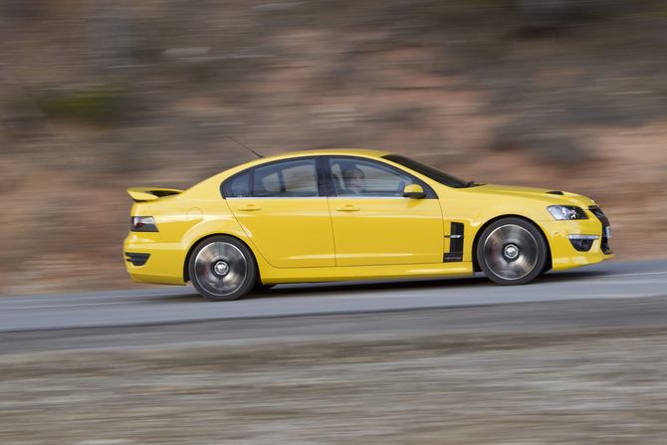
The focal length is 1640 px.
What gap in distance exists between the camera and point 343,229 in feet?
55.1

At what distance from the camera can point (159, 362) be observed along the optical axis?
448 inches

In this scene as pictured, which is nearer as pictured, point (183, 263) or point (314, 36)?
point (183, 263)

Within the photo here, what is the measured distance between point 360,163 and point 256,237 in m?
1.35

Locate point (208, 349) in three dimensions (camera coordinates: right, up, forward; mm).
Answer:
(-913, -931, 12016)

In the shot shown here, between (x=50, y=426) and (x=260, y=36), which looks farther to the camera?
(x=260, y=36)

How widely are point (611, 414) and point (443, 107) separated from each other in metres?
22.6

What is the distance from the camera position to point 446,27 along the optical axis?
112ft

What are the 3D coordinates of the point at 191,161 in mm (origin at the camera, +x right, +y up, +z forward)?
(-2546, 1090, 29516)

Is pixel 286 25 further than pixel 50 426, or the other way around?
pixel 286 25

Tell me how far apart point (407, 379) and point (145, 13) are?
27.9m

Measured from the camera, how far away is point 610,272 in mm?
18422

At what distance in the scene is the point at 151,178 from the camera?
28.9 metres

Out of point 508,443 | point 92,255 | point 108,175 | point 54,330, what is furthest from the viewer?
point 108,175

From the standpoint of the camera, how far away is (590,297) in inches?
585

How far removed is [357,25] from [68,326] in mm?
20485

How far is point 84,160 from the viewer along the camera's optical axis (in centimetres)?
3012

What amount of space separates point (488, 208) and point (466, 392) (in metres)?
7.34

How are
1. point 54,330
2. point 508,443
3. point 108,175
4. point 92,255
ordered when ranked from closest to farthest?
1. point 508,443
2. point 54,330
3. point 92,255
4. point 108,175

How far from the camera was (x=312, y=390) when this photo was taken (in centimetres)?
970

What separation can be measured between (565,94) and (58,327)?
1739cm

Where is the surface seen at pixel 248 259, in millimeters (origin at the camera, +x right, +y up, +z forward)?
(-887, -384, 17141)

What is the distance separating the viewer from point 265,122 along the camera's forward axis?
3112 centimetres
